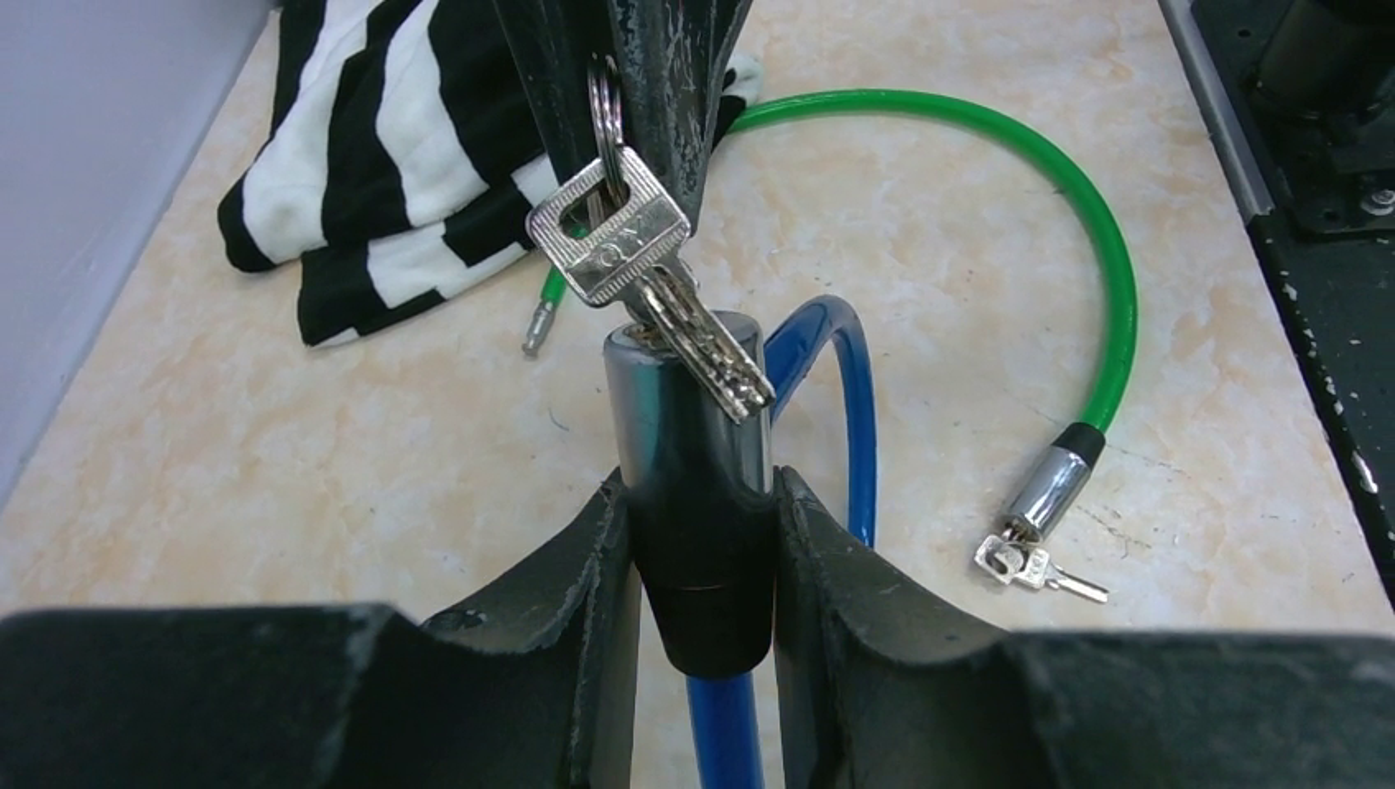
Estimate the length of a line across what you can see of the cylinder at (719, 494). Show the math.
Actual size: about 2.3 cm
Edges: (627, 508), (771, 487)
Size in the image = sqrt((771 - 627)^2 + (508 - 487)^2) = 146 px
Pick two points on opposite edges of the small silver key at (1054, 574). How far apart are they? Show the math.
Actual size: about 5.5 cm
Edges: (975, 553), (1106, 588)
Size in the image = sqrt((1106 - 975)^2 + (588 - 553)^2) = 136 px
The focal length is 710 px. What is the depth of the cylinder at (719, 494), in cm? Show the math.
Distance from the camera = focal length * actual size / size in the image = 710 * 2.3 / 146 = 11.2 cm
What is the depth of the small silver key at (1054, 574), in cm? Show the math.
Distance from the camera = focal length * actual size / size in the image = 710 * 5.5 / 136 = 28.7 cm
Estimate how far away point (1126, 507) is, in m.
0.311
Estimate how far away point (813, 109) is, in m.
0.457
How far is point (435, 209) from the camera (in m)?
0.452
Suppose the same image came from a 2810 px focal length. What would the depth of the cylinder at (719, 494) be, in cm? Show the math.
Distance from the camera = focal length * actual size / size in the image = 2810 * 2.3 / 146 = 44.3 cm
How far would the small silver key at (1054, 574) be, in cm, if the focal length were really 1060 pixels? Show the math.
Distance from the camera = focal length * actual size / size in the image = 1060 * 5.5 / 136 = 42.9 cm
